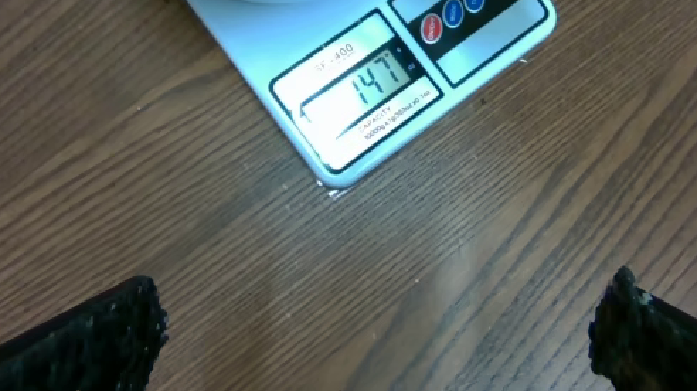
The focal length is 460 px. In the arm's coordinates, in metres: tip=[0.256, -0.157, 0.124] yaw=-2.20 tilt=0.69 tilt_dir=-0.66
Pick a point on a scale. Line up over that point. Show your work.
Scale: at (363, 41)
Spot straight below the gripper: (378, 274)
Offset right in the image: about -0.009 m
Offset up in the image: about 0.112 m
Image right, in the arm's axes = (cos(yaw), sin(yaw)) = (cos(-2.20), sin(-2.20)) = (-0.589, -0.808)
Image up, in the arm's axes = (-sin(yaw), cos(yaw)) = (0.808, -0.589)
Move = offset right * image right + offset up * image up = -0.009 * (-0.589, -0.808) + 0.112 * (0.808, -0.589) = (0.096, -0.059) m
New position = tip + move = (0.256, -0.157) + (0.096, -0.059) = (0.352, -0.216) m
Distance to move = sqrt(0.096^2 + (-0.059)^2) = 0.113 m
Lined up before moving (within 0.02 m)? 0.113 >= 0.02, so no
